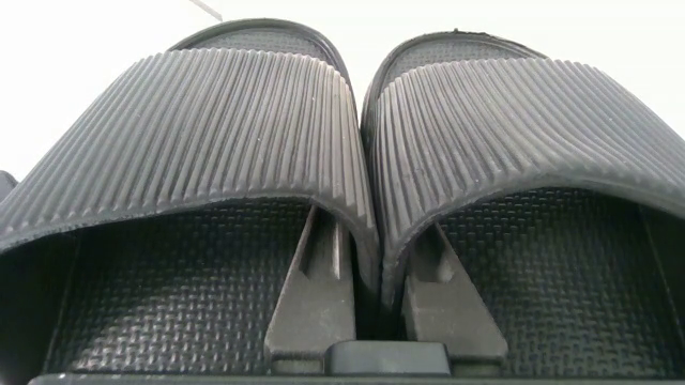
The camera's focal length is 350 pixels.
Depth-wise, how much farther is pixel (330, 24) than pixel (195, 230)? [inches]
Approx. 9.8 inches
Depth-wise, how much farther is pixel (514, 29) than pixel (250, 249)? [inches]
Approx. 9.0 inches
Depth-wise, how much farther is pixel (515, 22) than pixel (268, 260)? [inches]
Approx. 9.2 inches
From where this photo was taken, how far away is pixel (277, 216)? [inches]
Approx. 4.1 inches
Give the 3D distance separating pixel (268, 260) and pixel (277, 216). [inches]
Approx. 0.5 inches
